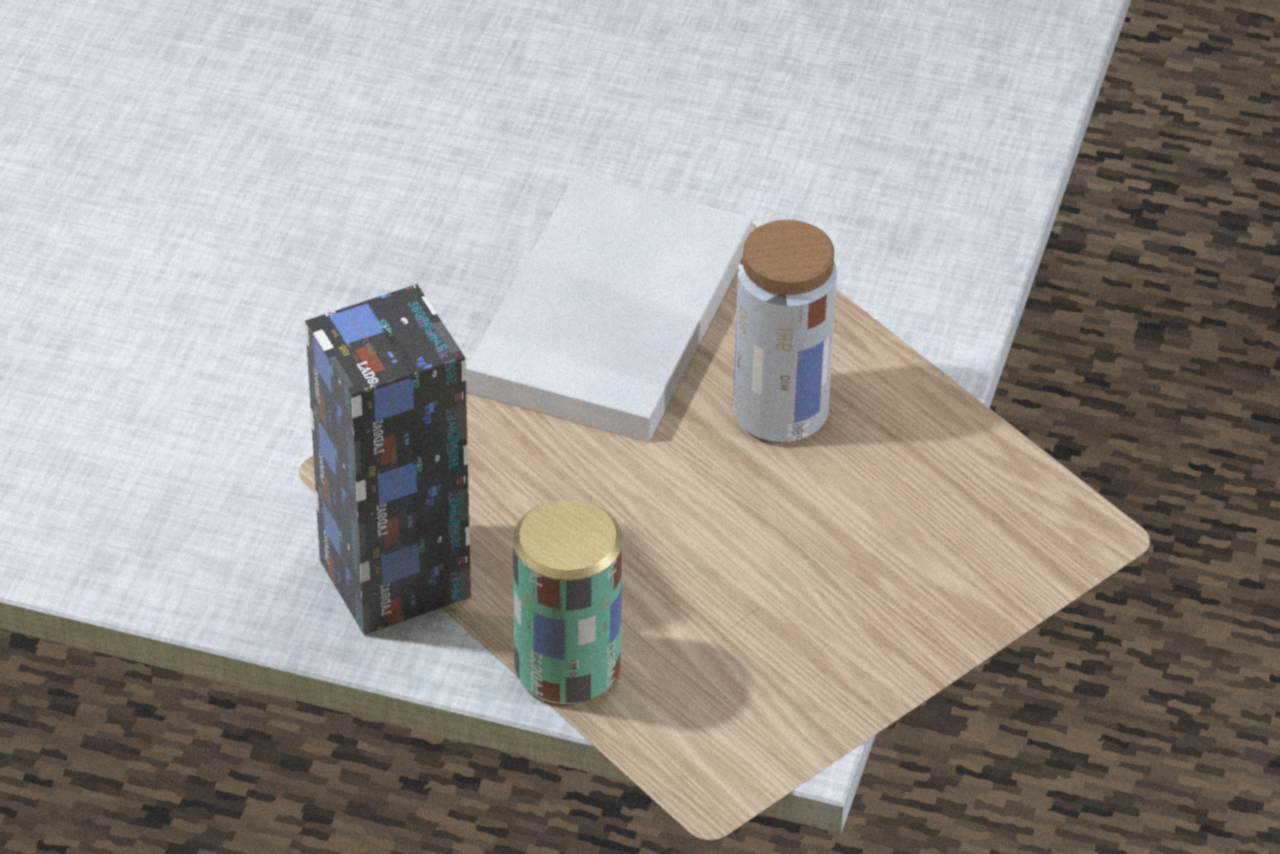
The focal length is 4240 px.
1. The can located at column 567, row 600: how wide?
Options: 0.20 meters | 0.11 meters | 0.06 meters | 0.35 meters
0.06 meters
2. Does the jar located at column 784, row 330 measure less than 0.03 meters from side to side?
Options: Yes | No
No
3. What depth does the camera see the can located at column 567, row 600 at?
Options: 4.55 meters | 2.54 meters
2.54 meters
